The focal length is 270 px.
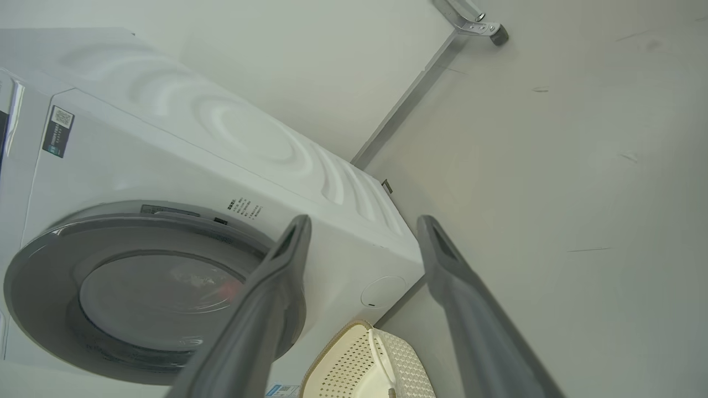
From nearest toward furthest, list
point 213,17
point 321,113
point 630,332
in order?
point 630,332 < point 213,17 < point 321,113

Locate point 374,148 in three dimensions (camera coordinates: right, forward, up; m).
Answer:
(0.080, 1.024, 0.185)

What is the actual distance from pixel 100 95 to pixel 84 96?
0.066 ft

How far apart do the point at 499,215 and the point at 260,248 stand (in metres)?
0.47

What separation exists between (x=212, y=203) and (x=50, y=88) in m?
0.21

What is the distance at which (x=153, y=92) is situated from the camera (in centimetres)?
39.6

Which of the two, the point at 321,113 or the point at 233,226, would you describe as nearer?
the point at 233,226

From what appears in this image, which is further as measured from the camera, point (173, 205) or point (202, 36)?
point (202, 36)

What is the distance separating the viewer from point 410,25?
2.656ft

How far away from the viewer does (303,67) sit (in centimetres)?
82.7

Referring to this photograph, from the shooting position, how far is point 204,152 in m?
0.37

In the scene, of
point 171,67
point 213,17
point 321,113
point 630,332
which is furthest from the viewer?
point 321,113

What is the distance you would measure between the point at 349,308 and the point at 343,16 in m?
0.78

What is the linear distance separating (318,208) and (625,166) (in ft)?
1.62

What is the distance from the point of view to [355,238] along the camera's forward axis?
47.4 cm

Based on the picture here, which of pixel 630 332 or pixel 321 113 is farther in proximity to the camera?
pixel 321 113

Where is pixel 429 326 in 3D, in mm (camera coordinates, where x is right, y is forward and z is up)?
(156, 552, -263)

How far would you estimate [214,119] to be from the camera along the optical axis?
441mm

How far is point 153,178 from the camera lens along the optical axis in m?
0.36

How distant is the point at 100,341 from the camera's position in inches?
19.32

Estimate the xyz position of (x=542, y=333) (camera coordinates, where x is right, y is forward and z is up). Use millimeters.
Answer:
(284, 399, -202)

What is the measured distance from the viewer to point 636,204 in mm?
379

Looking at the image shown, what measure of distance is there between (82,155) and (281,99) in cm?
61.7
